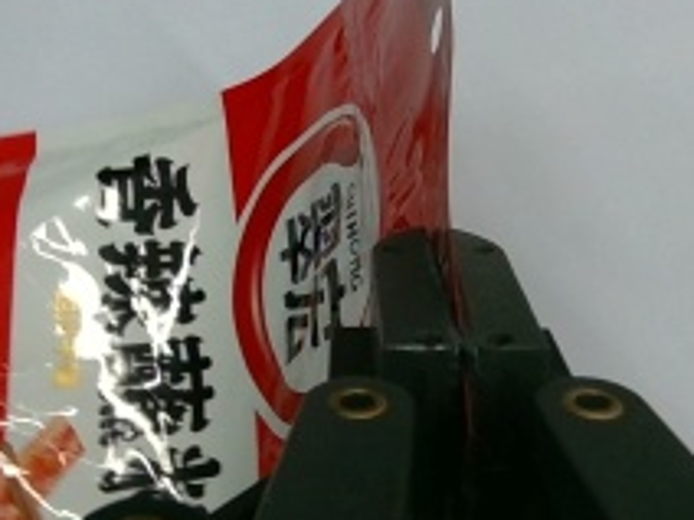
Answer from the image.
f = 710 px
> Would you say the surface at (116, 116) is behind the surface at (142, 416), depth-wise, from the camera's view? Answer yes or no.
yes
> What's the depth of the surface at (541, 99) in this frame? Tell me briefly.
Somewhere near 29.7 centimetres.
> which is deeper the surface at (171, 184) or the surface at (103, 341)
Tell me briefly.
The surface at (171, 184).
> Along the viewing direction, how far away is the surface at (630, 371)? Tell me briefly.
24.6 centimetres, roughly.
